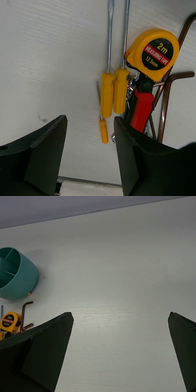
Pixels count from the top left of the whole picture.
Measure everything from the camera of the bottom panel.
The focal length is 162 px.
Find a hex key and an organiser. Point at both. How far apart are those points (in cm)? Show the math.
Hex key: at (23, 313), depth ≈ 49.4 cm
Organiser: at (10, 275), depth ≈ 46.4 cm
Gap in the image plane ≈ 11.4 cm
Depth gap = 49.4 - 46.4 = 3.0 cm
Straight-line distance = √(gap in the image plane² + depth gap²) = √(11.4² + 3.0²) = 11.8 cm
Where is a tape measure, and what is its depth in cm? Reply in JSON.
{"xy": [9, 320], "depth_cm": 47.1}
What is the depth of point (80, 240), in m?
0.56
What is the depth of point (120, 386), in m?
0.37
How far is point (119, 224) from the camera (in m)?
0.55
